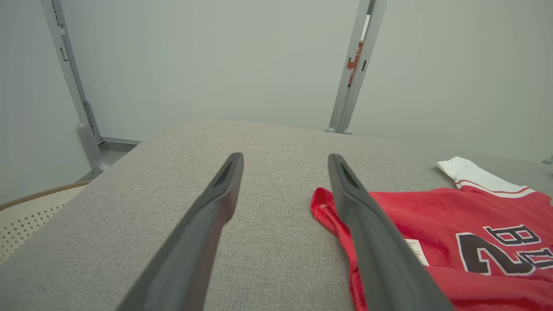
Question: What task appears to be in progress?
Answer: The gripper appears to be handling a garment on a flat surface, possibly in order to fold it.

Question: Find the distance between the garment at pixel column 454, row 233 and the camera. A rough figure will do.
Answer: 22 centimeters

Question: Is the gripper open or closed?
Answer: The gripper is open, with a clear gap between its two fingers.

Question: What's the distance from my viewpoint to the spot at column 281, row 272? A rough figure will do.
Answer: 20 centimeters

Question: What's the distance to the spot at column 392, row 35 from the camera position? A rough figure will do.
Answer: 66 centimeters

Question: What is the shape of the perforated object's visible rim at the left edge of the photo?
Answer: Gently curved

